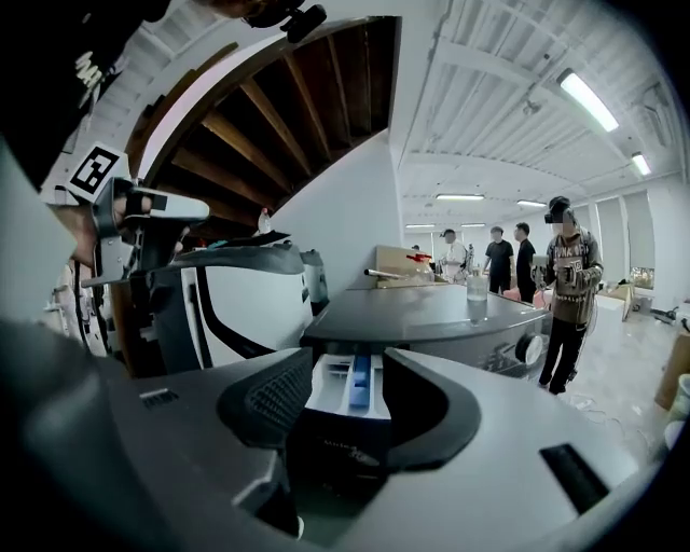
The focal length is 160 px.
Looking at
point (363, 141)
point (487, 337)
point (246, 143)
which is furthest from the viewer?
point (363, 141)

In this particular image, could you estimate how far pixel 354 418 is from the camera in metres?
0.133

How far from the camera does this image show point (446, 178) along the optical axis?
273.9 centimetres

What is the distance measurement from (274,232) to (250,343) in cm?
41.1

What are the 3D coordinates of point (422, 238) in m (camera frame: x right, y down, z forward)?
(2.756, -1.224, 5.589)

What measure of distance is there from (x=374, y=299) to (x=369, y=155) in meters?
1.721

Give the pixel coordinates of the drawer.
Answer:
(342, 399)

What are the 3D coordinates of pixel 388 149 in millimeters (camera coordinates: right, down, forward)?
(478, -1411, 1575)

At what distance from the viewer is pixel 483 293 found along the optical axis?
0.406 meters

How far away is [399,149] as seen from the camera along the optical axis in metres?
1.686

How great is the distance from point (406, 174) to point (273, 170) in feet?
8.246

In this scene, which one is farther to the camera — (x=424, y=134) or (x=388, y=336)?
(x=424, y=134)

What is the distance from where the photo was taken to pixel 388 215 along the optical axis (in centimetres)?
164.5

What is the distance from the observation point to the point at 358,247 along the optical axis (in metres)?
1.679

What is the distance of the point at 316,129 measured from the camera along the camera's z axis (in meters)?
1.047

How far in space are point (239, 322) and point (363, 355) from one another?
0.387 m

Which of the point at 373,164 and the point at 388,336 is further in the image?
the point at 373,164

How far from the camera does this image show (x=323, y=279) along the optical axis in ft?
4.821
